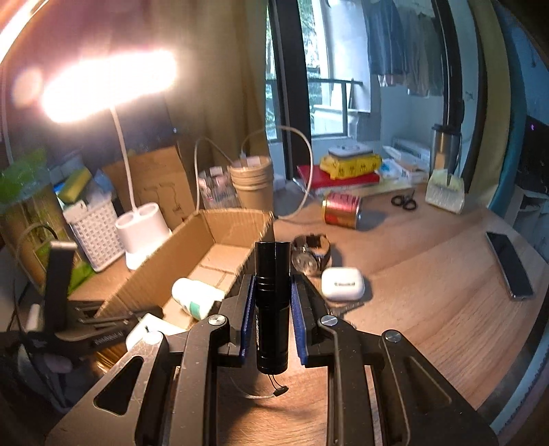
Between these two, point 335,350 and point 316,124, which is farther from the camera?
point 316,124

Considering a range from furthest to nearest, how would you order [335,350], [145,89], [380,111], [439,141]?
[380,111] → [439,141] → [145,89] → [335,350]

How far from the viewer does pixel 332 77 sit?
197.3 cm

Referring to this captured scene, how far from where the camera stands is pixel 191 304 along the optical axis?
20.3 centimetres

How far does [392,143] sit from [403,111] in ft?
1.422

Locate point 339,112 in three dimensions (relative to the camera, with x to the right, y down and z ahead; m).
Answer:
(0.772, -1.256, 2.065)

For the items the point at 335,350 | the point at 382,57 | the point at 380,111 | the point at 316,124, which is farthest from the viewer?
the point at 316,124

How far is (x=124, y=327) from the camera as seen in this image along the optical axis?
5.89 inches

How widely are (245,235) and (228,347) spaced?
0.255 metres

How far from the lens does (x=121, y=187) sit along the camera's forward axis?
32.9 cm

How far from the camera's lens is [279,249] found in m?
0.115

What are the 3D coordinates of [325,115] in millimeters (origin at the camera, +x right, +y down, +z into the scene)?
(649, -1293, 2237)

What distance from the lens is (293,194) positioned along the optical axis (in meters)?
0.484

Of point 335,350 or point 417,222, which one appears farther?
point 417,222

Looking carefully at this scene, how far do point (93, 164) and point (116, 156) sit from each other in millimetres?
83

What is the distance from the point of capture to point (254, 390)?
0.156 metres

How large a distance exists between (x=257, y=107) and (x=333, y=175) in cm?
22.3

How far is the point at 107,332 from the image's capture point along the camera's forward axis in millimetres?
129

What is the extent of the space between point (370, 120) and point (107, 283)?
2.441 metres

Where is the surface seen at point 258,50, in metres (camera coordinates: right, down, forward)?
(-0.026, -0.363, 0.334)

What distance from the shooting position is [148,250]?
1.097ft

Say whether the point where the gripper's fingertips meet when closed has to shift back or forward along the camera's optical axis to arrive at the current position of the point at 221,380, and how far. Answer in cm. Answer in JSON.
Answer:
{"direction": "forward", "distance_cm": 3.5}

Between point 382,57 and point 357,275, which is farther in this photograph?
point 382,57

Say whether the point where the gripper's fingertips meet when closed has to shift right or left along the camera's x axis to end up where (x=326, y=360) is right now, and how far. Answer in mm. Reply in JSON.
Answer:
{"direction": "right", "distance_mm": 19}

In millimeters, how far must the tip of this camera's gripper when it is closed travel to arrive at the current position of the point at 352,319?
142

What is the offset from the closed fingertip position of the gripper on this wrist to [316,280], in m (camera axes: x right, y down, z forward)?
(0.059, 0.038, 0.139)

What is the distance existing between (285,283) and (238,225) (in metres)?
0.213
